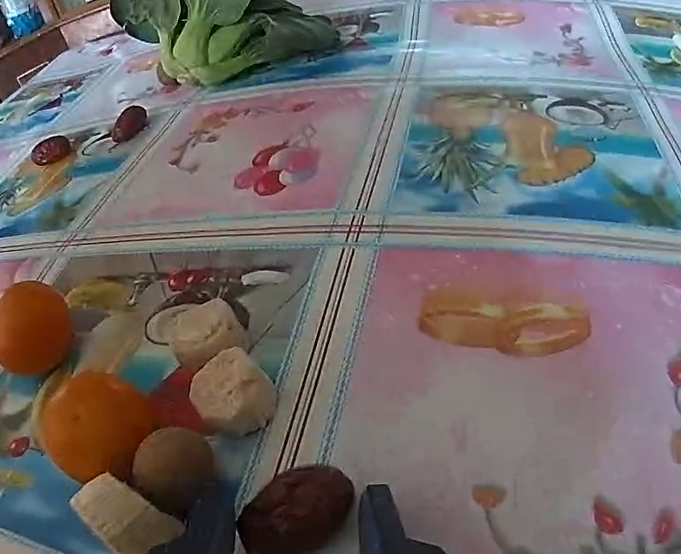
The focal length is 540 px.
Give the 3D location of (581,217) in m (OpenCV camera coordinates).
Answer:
(0.093, -0.025, 0.192)

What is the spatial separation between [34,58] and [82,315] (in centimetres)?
141.0

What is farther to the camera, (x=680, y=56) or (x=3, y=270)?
(x=680, y=56)

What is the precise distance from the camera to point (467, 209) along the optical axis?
204 mm

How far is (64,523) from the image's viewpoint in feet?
0.435

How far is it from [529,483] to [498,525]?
0.014 meters

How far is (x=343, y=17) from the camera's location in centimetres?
40.5

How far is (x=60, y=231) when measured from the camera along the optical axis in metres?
0.257

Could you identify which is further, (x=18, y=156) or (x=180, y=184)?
(x=18, y=156)

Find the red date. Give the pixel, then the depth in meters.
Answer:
(296, 514), 0.113 meters

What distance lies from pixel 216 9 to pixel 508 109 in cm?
20.1

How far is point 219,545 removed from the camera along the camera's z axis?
9.1 centimetres

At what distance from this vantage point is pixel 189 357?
158 mm

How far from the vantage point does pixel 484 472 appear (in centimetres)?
12.7

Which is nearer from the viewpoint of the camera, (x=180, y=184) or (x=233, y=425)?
(x=233, y=425)

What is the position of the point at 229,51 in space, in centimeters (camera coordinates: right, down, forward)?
(-7.3, -15.8, 34.6)

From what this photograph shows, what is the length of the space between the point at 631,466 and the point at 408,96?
0.228 metres

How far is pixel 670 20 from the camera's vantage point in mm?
331
